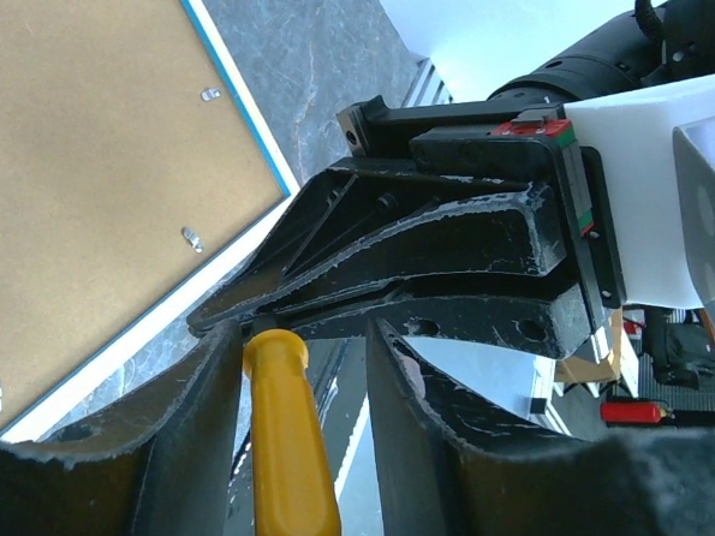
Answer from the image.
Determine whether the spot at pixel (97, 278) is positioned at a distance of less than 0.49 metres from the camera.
Yes.
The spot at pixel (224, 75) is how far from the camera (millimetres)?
Roughly 448 millimetres from the viewpoint.
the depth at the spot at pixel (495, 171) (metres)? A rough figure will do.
The depth is 0.14 metres.
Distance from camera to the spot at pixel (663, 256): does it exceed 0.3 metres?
No.
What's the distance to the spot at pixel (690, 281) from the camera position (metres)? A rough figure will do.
Estimated at 0.14 metres.
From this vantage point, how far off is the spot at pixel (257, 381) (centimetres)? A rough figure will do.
It's 13 centimetres away.
